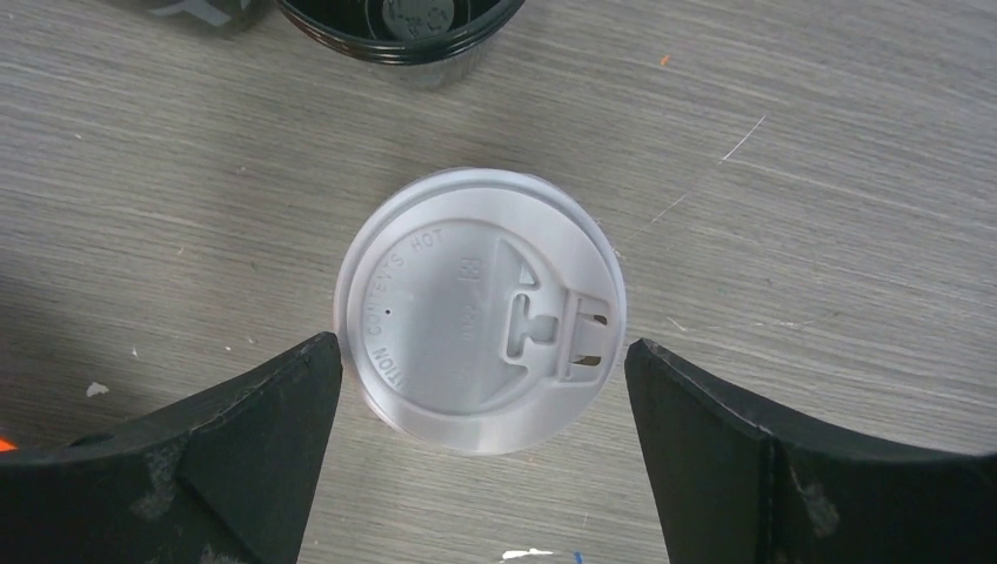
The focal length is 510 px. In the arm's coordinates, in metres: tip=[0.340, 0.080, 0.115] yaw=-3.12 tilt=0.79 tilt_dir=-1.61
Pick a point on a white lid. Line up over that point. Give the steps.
White lid: at (482, 296)
Where the gripper would land: (481, 350)
Error right in the image ≈ 0.000 m
Error up in the image ≈ 0.016 m
Image right, in the arm's axes = (cos(yaw), sin(yaw)) = (cos(-3.12), sin(-3.12)) = (-1.000, -0.022)
Image up, in the arm's axes = (-sin(yaw), cos(yaw)) = (0.022, -1.000)
Move = error right × image right + error up × image up = 0.000 × (-1.000, -0.022) + 0.016 × (0.022, -1.000) = (0.000, -0.016) m
New position = tip + move = (0.340, 0.080) + (0.000, -0.016) = (0.340, 0.064) m
Distance to move = √(0.000² + (-0.016)²) = 0.016 m
Lined up already (within 0.02 m)? 0.016 < 0.02, so yes
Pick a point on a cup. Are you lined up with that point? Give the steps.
Cup: at (427, 41)
Where the gripper would land: (481, 350)
Error right in the image ≈ -0.014 m
Error up in the image ≈ 0.085 m
Image right, in the arm's axes = (cos(yaw), sin(yaw)) = (cos(-3.12), sin(-3.12)) = (-1.000, -0.022)
Image up, in the arm's axes = (-sin(yaw), cos(yaw)) = (0.022, -1.000)
Move = error right × image right + error up × image up = -0.014 × (-1.000, -0.022) + 0.085 × (0.022, -1.000) = (0.016, -0.085) m
New position = tip + move = (0.340, 0.080) + (0.016, -0.085) = (0.356, -0.005) m
Distance to move = √(0.016² + (-0.085)²) = 0.086 m
Lined up (within 0.02 m)? 0.086 ≥ 0.02, so no
